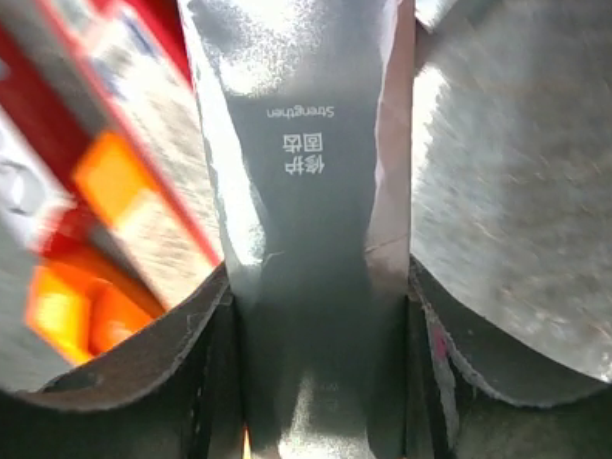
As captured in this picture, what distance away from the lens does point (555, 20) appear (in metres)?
0.215

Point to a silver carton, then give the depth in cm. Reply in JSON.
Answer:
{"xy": [305, 118], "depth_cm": 9.5}

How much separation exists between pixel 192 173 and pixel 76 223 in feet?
0.322

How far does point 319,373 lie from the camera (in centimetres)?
11.7

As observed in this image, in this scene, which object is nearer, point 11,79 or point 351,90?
point 351,90

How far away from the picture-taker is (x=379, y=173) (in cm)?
9.9

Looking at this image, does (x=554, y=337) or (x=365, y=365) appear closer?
(x=365, y=365)

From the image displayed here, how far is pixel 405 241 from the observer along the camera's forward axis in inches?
4.21

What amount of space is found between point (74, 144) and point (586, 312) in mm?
264

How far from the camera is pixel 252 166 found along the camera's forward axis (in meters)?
0.099

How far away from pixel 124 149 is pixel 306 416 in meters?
0.202

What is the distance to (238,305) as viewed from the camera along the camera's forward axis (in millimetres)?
113

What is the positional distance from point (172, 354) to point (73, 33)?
9.29 inches

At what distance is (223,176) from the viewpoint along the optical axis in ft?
0.331

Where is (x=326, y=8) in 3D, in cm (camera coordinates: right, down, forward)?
(0.3, -3.3, 8.7)

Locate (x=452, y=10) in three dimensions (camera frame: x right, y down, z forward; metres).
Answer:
(0.050, -0.075, 0.198)

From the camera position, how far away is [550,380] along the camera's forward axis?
7.2cm

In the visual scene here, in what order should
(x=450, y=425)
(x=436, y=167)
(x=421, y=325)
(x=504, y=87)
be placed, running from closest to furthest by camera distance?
(x=450, y=425) < (x=421, y=325) < (x=504, y=87) < (x=436, y=167)
